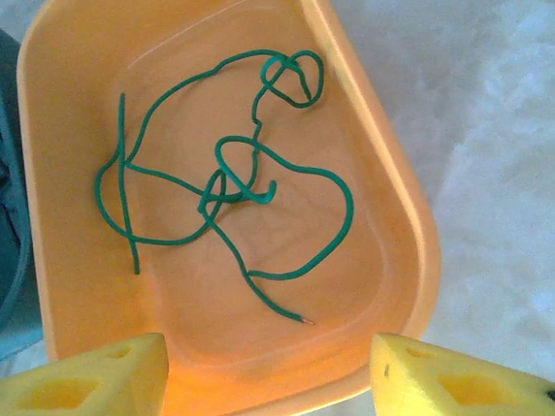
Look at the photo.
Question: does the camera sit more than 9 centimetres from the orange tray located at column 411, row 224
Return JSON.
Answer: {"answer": true}

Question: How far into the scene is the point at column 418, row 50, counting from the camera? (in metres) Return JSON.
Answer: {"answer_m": 0.208}

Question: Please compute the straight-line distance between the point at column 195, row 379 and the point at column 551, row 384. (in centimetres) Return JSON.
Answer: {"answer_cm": 16.4}

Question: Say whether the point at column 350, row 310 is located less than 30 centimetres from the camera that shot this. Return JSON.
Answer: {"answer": true}

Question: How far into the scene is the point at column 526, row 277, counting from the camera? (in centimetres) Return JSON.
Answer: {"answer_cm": 16.9}

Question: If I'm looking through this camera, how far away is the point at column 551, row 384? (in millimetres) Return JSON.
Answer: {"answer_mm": 68}

